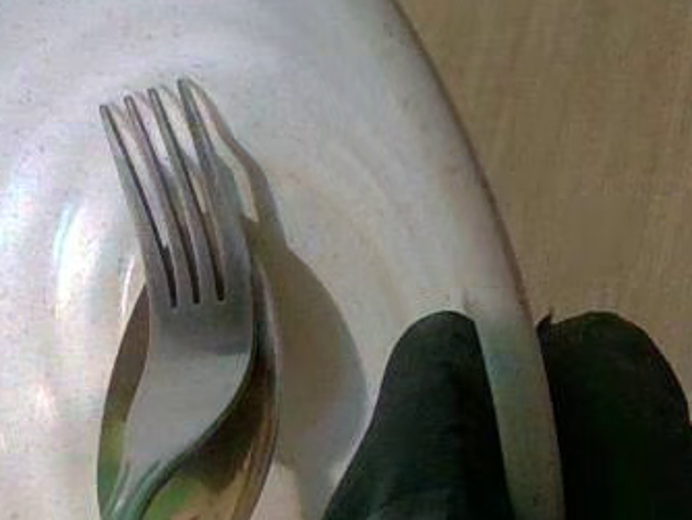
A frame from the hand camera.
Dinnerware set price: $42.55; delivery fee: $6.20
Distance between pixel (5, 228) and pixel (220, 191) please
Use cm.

4.6 centimeters

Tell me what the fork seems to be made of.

Shiny metal

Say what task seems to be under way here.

Gripping a plate by its rim

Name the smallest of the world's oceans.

The Arctic Ocean

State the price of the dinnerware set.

The dinnerware set costs $42.55.

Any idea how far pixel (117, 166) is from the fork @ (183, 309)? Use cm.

2.7 centimeters

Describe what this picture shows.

A metal fork rests on top of a spoon on a pale plate, with two dark gripper fingers on either side of the plate's rim.

